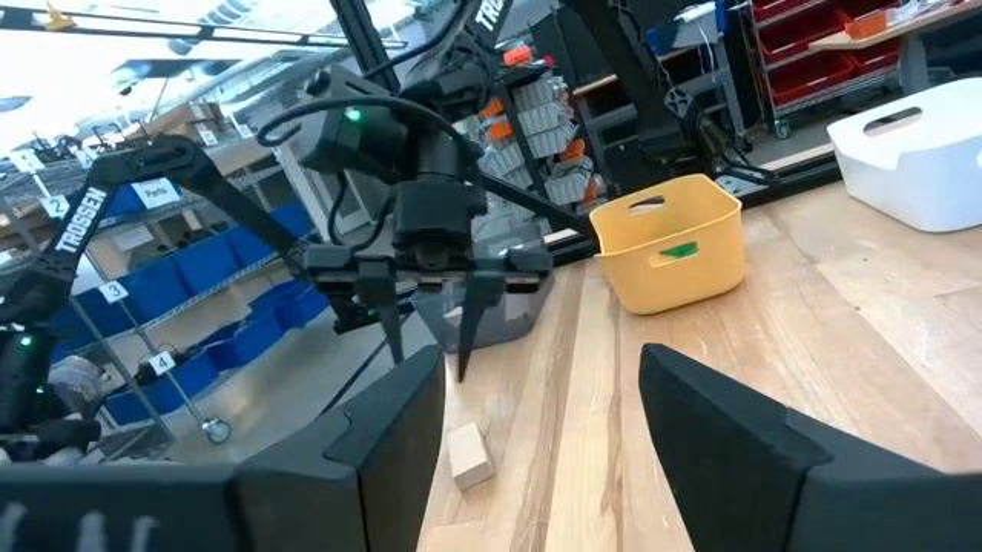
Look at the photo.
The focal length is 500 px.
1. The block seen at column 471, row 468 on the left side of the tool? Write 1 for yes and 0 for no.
1
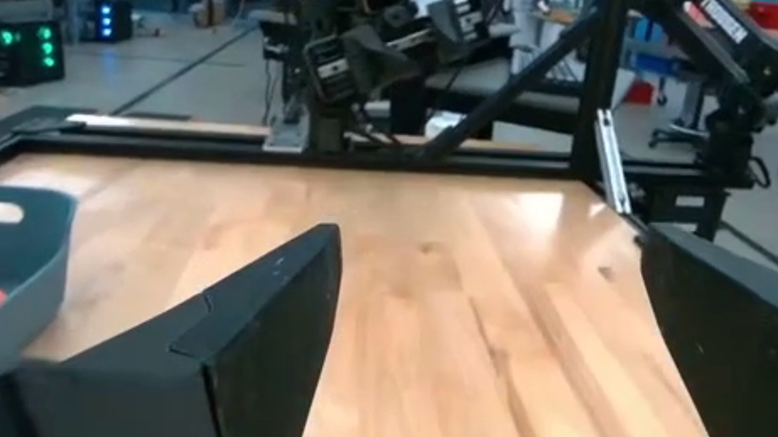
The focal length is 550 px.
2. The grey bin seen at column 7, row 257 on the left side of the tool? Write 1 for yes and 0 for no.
1
